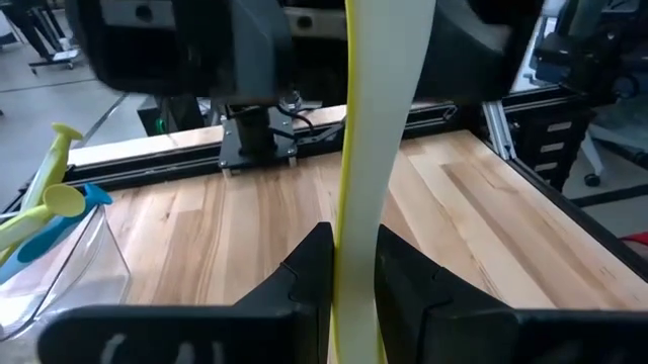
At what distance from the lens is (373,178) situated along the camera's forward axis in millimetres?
78

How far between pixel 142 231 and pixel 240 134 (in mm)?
204

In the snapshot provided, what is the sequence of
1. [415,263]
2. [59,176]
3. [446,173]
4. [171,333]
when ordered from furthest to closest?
[446,173]
[59,176]
[415,263]
[171,333]

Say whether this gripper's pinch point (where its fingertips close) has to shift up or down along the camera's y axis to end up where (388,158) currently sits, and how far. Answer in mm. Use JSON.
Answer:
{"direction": "up", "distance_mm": 25}

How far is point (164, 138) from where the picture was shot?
67.4cm

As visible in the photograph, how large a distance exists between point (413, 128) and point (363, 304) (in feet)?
1.704

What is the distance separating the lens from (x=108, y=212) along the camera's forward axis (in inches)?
19.47

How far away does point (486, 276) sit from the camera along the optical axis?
0.332 m

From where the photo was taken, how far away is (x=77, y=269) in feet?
0.868

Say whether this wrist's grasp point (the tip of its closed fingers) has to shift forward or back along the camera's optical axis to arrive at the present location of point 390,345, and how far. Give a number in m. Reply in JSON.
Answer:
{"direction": "back", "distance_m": 0.028}

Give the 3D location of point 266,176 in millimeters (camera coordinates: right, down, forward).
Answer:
(-96, -14, 531)

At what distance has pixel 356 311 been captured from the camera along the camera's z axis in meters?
0.096

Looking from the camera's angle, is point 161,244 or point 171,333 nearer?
point 171,333

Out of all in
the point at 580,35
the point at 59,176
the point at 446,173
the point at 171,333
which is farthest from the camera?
the point at 580,35

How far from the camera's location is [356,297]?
0.308 ft

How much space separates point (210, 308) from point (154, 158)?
623 mm

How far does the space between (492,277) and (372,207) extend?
0.307 m

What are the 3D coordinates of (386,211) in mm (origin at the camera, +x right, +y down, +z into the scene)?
(78, 35, 431)

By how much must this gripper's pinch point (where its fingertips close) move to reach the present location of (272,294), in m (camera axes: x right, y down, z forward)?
(-0.020, 0.001, -0.048)

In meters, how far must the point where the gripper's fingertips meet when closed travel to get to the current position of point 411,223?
0.313

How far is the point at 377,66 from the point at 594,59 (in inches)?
27.50

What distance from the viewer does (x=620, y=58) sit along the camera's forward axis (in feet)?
1.799

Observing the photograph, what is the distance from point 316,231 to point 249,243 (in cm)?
33.0

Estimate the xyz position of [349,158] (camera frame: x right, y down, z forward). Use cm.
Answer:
(0.5, -0.6, 7.6)

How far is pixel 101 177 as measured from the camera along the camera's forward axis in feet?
1.805

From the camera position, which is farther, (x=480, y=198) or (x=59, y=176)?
(x=480, y=198)

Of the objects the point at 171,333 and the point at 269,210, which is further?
the point at 269,210
